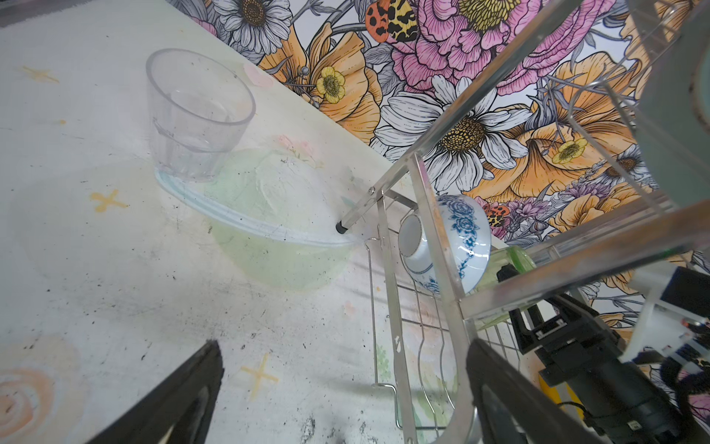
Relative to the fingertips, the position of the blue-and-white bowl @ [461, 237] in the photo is higher.
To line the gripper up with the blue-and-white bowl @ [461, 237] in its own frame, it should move 11.8 cm right and 4.4 cm down.
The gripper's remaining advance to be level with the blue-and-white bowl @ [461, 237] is 15.0 cm.
